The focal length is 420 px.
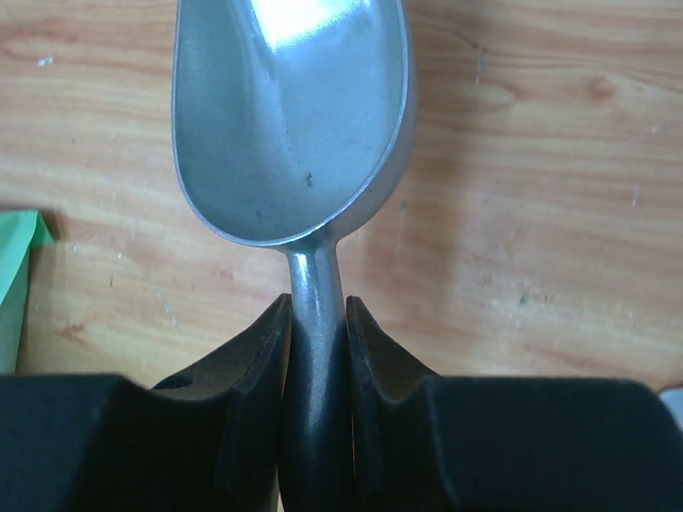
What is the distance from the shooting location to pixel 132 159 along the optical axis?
21.1 centimetres

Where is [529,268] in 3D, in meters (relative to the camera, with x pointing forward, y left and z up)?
(0.178, -0.082, -0.006)

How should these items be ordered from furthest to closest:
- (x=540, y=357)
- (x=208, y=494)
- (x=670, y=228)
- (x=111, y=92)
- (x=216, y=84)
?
(x=111, y=92)
(x=540, y=357)
(x=670, y=228)
(x=216, y=84)
(x=208, y=494)

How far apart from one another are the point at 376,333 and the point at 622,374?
0.452 ft

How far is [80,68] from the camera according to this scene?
0.682 ft

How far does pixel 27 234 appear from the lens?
0.22 meters

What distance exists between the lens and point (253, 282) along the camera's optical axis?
21.0 centimetres

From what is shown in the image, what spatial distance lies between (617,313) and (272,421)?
0.15 metres

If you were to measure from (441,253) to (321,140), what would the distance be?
0.08m

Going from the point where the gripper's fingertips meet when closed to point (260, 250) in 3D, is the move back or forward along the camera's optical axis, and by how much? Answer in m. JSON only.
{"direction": "forward", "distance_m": 0.056}

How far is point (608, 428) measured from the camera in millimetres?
32

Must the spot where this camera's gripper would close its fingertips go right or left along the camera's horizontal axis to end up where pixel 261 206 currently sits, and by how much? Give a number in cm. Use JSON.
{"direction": "left", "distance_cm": 1.9}

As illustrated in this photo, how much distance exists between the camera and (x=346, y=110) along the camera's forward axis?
5.42 inches

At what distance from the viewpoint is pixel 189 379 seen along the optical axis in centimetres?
7.6

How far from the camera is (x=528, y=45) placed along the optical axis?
16.1cm

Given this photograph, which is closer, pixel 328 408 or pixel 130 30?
pixel 328 408

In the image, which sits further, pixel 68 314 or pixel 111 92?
pixel 68 314

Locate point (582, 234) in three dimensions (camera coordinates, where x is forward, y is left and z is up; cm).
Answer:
(17.0, -10.1, 0.8)

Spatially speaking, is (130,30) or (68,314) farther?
(68,314)

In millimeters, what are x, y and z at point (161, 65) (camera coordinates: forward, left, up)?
(197, 85, 90)

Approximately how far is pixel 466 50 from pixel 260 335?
140 millimetres

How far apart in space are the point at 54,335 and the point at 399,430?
0.27 metres

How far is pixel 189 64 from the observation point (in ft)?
0.45

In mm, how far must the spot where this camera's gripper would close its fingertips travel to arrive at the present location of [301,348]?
39

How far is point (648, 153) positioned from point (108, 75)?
0.803 ft

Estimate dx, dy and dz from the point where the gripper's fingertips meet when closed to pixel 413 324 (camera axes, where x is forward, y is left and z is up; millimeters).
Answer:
(46, -42, -14)

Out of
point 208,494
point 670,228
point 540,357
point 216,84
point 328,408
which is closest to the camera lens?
point 208,494
